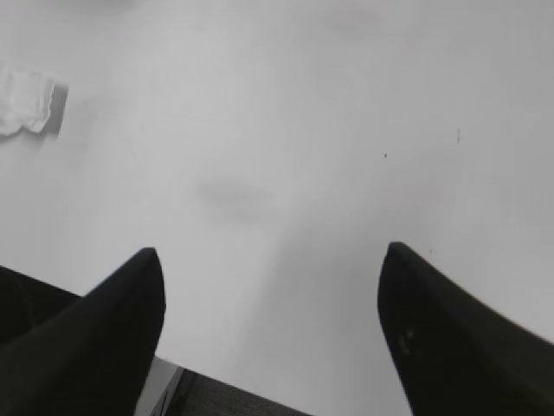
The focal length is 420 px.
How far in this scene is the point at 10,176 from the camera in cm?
30.3

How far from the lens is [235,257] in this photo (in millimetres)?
312

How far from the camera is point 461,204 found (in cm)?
31.2

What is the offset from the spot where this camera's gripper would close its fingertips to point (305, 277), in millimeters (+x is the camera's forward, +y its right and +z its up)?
(194, 21, -38)

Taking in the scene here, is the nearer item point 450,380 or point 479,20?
point 450,380

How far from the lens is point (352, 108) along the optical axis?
0.993 feet

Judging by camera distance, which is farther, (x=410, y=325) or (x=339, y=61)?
(x=339, y=61)

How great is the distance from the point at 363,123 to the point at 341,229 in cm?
7.8

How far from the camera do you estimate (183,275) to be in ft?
1.027

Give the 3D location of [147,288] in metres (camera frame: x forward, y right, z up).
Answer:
(0.106, -0.032, -0.024)

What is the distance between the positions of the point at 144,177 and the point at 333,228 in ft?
0.464

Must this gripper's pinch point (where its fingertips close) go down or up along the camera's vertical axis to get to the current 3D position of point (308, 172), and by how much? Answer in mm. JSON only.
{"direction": "up", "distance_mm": 39}

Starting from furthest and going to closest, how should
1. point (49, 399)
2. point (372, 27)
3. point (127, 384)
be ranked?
point (372, 27), point (127, 384), point (49, 399)

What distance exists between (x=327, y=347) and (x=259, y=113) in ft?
0.594

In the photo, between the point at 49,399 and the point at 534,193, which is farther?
the point at 534,193

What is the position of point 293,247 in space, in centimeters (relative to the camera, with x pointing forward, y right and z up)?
(31.3, 1.0, -4.1)

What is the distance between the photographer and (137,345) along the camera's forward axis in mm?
100

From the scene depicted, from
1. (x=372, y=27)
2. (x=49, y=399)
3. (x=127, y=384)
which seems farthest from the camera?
(x=372, y=27)

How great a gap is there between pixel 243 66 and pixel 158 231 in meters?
0.133

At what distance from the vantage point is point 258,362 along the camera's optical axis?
322mm

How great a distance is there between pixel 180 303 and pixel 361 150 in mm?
174

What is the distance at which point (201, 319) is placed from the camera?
317 mm

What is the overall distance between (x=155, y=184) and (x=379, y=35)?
18.9 cm

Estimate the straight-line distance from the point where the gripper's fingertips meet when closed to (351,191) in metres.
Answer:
0.197

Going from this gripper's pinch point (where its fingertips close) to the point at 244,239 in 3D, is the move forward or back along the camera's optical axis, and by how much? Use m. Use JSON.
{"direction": "forward", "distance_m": 0.190}

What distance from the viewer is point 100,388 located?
81 millimetres

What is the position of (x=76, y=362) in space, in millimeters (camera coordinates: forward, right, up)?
(71, -33, -28)
